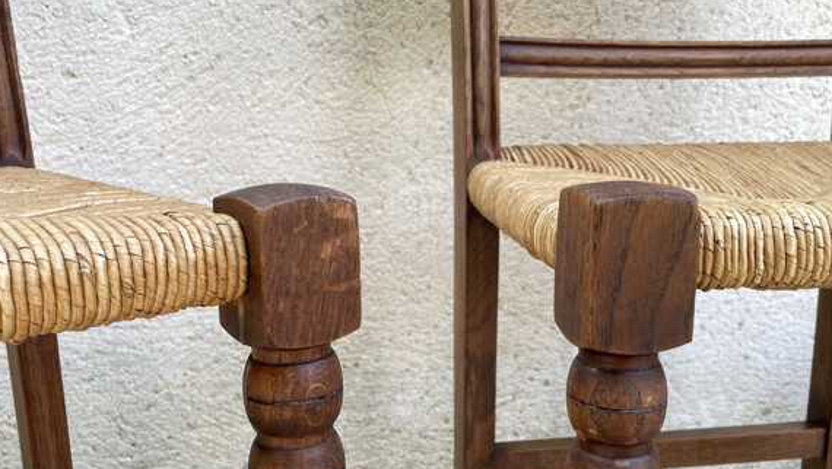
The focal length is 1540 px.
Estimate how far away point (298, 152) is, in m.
1.38
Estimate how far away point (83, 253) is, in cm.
86.1
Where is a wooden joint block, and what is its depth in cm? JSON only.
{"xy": [626, 266], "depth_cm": 89.8}
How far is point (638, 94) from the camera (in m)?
1.44
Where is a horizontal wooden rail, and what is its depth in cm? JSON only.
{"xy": [678, 59], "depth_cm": 124.0}
